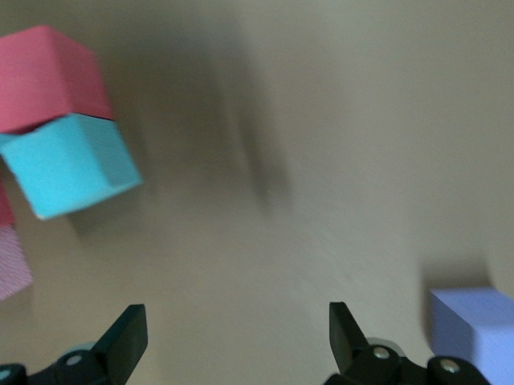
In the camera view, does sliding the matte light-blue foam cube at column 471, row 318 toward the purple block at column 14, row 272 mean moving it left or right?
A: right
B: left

B

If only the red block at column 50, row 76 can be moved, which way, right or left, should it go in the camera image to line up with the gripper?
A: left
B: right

B

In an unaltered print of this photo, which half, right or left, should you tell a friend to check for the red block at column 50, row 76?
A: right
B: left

B

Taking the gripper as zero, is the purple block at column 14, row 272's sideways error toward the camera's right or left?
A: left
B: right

A

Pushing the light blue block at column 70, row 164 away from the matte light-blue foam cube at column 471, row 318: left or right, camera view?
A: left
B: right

A

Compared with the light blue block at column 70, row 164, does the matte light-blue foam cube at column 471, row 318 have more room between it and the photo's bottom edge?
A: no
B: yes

A

